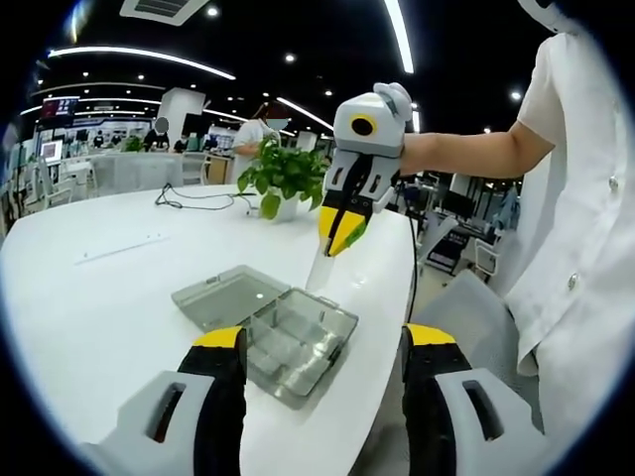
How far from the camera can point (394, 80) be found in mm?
2800

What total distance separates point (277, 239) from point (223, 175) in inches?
172.53

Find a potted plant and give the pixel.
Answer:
(283, 178)

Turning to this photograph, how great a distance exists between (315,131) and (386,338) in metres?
5.694

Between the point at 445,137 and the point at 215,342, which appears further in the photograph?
the point at 445,137

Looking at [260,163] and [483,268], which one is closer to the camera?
[260,163]

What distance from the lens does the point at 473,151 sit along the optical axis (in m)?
0.248

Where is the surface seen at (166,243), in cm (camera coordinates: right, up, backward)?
(-38.2, -1.5, -41.0)

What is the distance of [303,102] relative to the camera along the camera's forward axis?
4445mm

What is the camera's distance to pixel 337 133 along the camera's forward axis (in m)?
0.214

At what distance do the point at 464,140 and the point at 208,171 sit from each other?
15.891ft

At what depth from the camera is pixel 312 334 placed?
0.965ft

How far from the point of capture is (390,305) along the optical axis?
1.357ft

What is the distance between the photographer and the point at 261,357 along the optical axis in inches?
9.07

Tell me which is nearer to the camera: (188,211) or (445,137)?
(445,137)

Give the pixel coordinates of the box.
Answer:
(223, 296)

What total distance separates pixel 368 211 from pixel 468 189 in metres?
5.483

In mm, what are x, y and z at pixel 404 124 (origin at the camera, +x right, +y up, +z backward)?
(92, 126, -196)

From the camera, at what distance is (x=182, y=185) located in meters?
1.001
